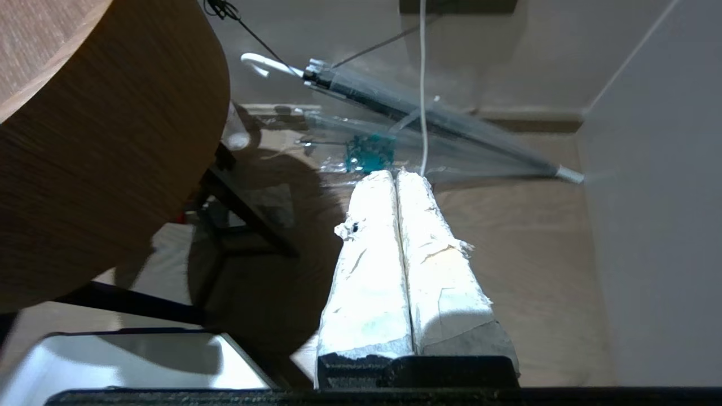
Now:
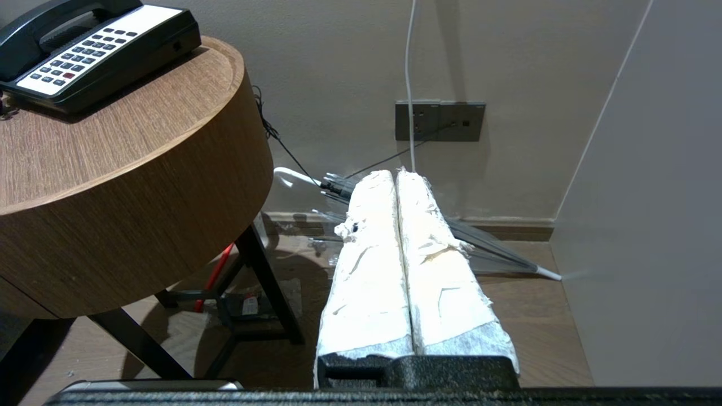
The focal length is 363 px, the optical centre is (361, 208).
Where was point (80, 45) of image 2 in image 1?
out of view
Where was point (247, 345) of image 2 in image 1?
[239, 260]
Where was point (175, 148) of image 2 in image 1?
[22, 110]
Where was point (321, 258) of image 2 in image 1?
[311, 158]
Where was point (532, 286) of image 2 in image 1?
[549, 189]
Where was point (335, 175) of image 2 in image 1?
[321, 62]
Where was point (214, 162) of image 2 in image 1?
[114, 112]
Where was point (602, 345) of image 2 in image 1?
[618, 261]
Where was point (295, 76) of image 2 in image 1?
out of view
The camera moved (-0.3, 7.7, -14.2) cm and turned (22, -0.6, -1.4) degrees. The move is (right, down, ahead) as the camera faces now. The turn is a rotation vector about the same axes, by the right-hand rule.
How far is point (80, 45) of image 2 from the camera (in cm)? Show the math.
Same point in image 1: out of view, so can't triangulate
Depth by eye: about 45.3 cm
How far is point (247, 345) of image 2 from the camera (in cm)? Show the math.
Same point in image 1: (239, 260)
Lens distortion: small
With the camera's turn undone = (239, 260) rotated by (-22, 0.6, 1.4) degrees = (223, 415)
Disparity in y = 415 - 345 = 70 px
Pixels from centre = 415 - 208 = 207 px
Depth = (focal length * move down - pixels from centre * move ahead) / disparity = (363 * 7.7 - 207 * (-14.2)) / 70 = (2795.1 - (-2939.4)) / 70 = 5734.5 / 70 = 81.9 cm
